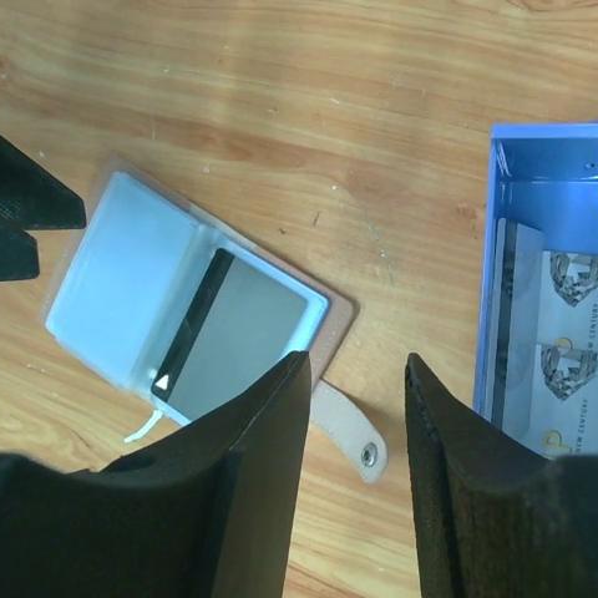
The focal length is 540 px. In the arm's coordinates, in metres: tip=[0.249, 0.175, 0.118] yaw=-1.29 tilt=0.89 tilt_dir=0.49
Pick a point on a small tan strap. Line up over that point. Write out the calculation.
Small tan strap: pixel (340, 417)
Where the gripper would land: (417, 337)
Error right in the picture ≈ -0.036 m
Error up in the picture ≈ -0.039 m
Picture right, in the arm's axes = (cos(yaw), sin(yaw)) = (cos(-1.29), sin(-1.29)) = (0.277, -0.961)
Picture up, in the arm's axes = (-sin(yaw), cos(yaw)) = (0.961, 0.277)
Move = error right × picture right + error up × picture up = -0.036 × (0.277, -0.961) + (-0.039) × (0.961, 0.277) = (-0.047, 0.024) m
New position = tip + move = (0.249, 0.175) + (-0.047, 0.024) = (0.202, 0.199) m
Distance to move = √((-0.047)² + 0.024²) = 0.053 m
Lined up before moving (within 0.02 m)? 0.053 ≥ 0.02, so no
